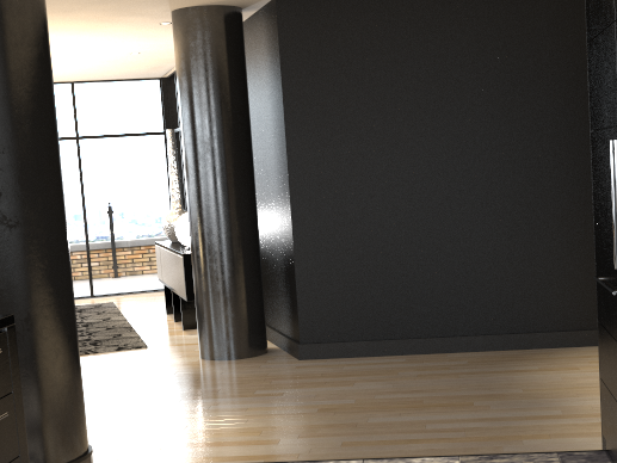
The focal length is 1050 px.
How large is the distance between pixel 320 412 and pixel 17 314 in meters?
2.32

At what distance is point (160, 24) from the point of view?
898 cm

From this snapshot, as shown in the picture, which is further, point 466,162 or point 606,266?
point 466,162

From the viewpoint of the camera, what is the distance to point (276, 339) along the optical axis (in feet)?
28.8

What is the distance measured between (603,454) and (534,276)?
3.66 metres

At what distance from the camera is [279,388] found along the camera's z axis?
7.06 meters

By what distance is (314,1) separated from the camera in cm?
788

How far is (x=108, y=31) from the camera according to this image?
9203mm

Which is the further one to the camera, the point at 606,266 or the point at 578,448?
the point at 578,448

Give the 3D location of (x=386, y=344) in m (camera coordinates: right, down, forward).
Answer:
(0.59, 0.86, 7.96)

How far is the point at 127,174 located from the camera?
13630 millimetres

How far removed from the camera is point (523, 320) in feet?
25.7

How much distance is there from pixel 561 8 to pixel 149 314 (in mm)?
5795

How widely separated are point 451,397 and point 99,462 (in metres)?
2.18

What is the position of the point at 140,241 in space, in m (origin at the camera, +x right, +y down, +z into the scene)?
(-2.17, 0.14, 13.70)

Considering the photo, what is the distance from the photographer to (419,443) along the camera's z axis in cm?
541

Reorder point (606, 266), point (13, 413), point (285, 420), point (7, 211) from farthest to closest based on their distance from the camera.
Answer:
point (285, 420), point (7, 211), point (606, 266), point (13, 413)

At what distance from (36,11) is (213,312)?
3.99m

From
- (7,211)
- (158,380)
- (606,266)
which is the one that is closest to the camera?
(606,266)

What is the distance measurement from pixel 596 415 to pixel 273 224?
142 inches

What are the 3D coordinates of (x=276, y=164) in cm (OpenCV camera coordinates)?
(-25, -53, 835)

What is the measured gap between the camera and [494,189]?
780 cm

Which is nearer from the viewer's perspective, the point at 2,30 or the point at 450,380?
the point at 2,30
